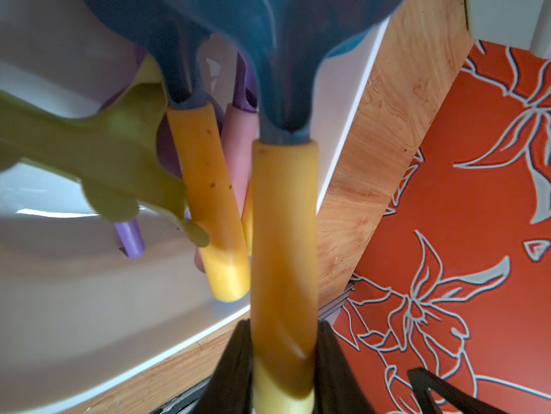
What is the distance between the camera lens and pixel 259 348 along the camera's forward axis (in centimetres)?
7.3

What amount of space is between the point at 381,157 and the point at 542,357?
466mm

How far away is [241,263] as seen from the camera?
127 mm

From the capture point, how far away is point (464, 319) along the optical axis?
1.621ft

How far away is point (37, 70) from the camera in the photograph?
0.087m

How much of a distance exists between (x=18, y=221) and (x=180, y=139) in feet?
0.286

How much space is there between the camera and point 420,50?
0.961 feet

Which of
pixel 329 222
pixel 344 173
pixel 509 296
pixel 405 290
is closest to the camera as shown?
pixel 344 173

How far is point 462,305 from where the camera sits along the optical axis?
19.47 inches

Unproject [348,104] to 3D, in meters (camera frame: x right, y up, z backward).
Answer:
(0.043, 0.056, -0.131)

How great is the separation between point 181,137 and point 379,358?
2.380 feet

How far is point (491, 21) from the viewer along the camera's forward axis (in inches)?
12.16

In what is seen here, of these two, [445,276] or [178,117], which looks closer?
[178,117]

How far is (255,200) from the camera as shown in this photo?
6.6 cm

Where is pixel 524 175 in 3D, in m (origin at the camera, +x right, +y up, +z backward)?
(0.480, 0.057, -0.430)

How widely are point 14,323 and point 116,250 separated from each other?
4.9 cm

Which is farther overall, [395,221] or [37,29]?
[395,221]

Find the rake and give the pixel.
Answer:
(282, 215)
